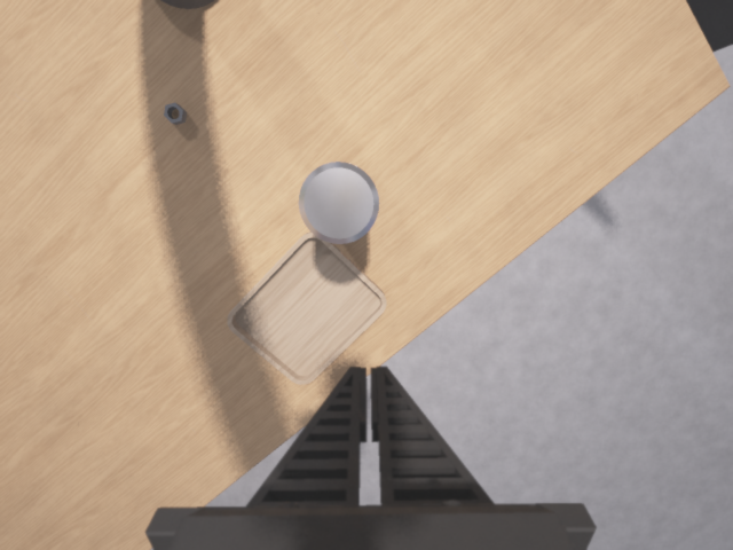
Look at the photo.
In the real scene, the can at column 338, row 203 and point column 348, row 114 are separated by 157 millimeters, point to point.
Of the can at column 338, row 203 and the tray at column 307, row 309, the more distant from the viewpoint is the tray.
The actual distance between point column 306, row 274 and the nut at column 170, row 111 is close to 198 millimeters.
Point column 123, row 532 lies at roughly 433 millimeters from the camera.
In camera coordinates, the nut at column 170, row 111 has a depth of 327 millimeters.
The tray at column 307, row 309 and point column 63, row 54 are 322 millimeters apart.
